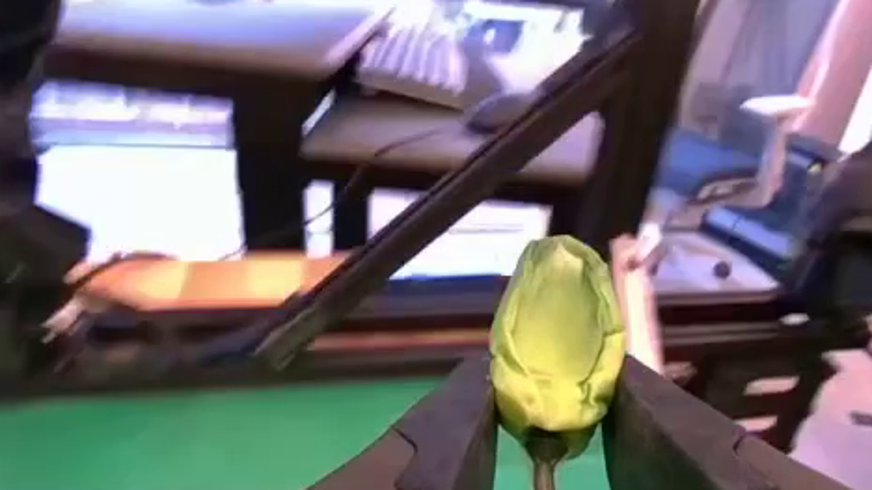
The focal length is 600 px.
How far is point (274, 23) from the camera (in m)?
0.726
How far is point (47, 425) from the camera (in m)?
0.337
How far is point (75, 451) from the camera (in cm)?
32.6
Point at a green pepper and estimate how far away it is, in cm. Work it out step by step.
Position in the image: (558, 334)
Edge pixels: (492, 360), (609, 399)
Size in the image = sqrt((609 - 492)**2 + (399 - 360)**2) = 123 px
Real size ~ 2.0 cm
Depth = focal length * real size / size in the image = 600 * 2.0 / 123 = 9.8 cm
